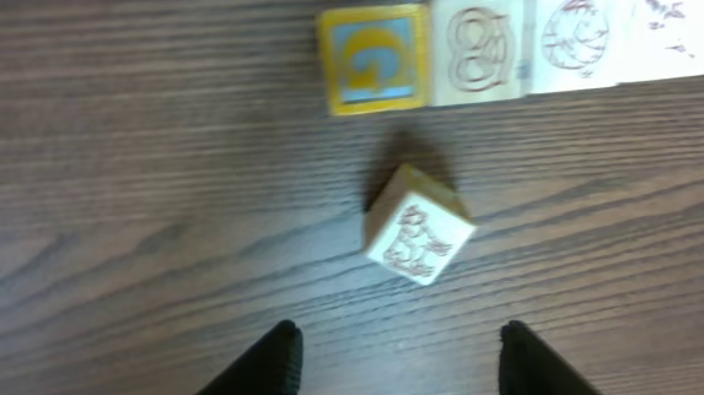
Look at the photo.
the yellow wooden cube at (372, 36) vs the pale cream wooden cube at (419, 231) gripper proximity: the pale cream wooden cube
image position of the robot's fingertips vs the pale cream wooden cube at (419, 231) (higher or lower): lower
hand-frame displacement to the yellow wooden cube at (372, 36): left 0.5 cm; up 6.5 cm; forward 5.1 cm
